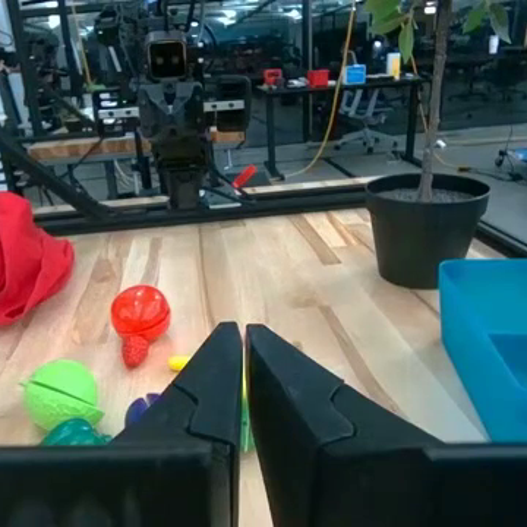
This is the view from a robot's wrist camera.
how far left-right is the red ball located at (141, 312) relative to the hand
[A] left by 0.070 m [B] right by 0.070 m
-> [A]
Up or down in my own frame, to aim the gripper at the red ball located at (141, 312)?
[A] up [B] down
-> [B]
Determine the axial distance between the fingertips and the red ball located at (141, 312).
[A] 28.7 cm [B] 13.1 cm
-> [A]
